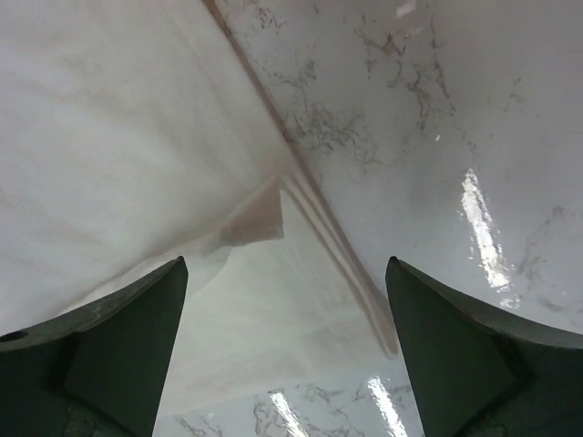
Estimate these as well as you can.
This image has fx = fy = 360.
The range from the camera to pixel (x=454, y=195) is 165 mm.
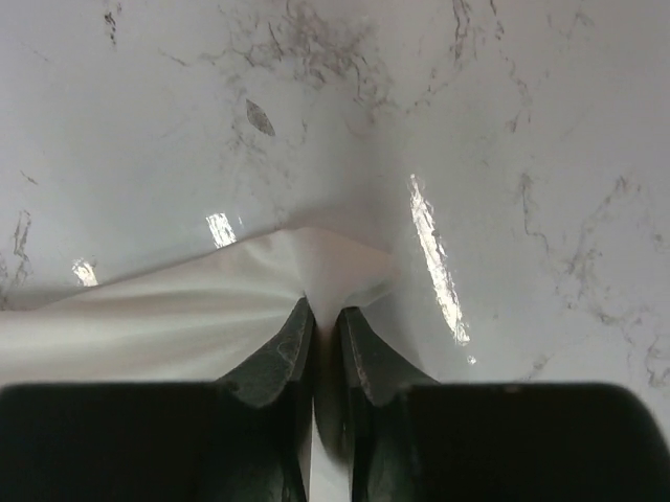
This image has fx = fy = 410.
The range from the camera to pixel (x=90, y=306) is 157 mm.
